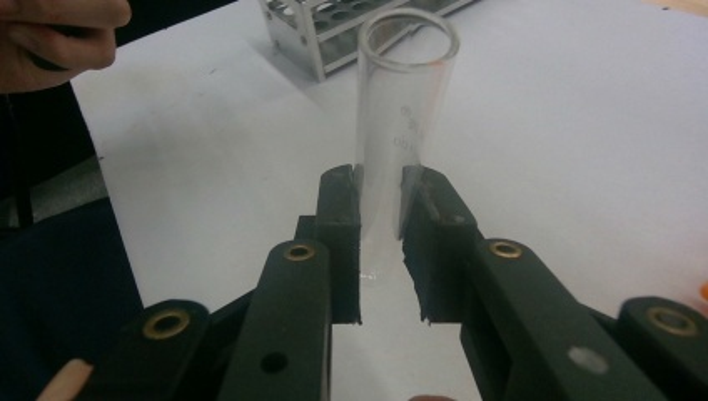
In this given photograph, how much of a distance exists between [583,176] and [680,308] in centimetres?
19.3

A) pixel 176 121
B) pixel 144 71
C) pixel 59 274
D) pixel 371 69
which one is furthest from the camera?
pixel 144 71

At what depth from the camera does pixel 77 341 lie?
0.257m

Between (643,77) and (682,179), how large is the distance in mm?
107

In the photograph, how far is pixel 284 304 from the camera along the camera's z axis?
0.061 metres

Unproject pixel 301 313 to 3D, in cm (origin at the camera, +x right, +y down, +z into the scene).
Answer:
(-0.8, 1.8, 5.9)

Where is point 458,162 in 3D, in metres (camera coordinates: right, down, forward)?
(0.073, -0.027, 0.251)

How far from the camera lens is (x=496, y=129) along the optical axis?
26.6cm

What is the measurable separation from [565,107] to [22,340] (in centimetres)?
42.4

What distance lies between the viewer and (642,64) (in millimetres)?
289

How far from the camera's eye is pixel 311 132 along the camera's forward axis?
29.2cm

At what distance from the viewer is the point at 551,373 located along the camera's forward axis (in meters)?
0.048

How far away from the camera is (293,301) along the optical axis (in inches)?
2.44

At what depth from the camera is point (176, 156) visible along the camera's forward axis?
0.299 metres

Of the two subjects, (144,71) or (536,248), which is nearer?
(536,248)

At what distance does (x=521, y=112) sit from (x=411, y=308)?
0.178 m

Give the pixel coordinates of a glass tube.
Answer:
[401, 124]

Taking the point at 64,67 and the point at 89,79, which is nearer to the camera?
the point at 64,67
